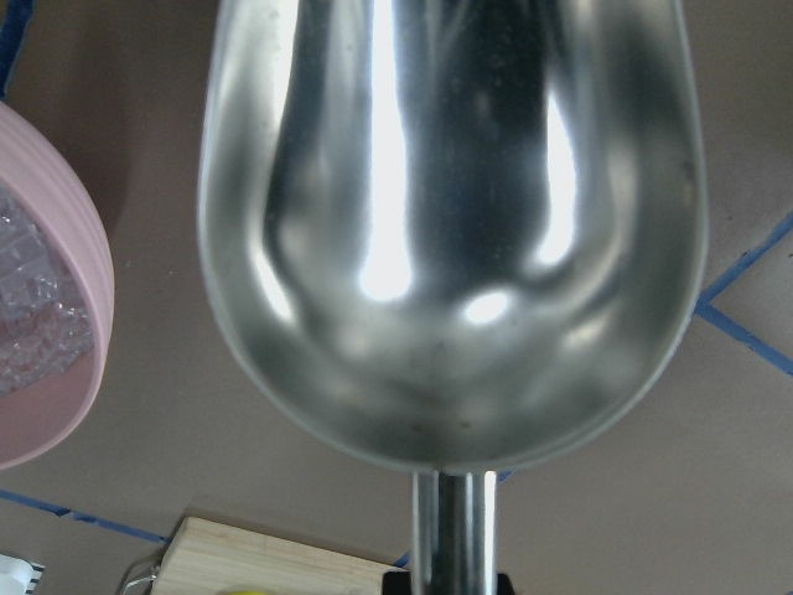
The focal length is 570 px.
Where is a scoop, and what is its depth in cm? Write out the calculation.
Pixel: (452, 191)
Edges: (210, 297), (694, 297)
Apparent span = 694 − 210 = 484 px
Actual span ≈ 11.1 cm
Depth = focal length × actual span / apparent span = 570 × 11.1 / 484 = 13.1 cm
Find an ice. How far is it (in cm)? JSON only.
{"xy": [45, 327], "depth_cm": 27.9}
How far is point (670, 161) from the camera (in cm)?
14.0
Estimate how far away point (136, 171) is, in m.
0.292
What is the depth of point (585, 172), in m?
0.132
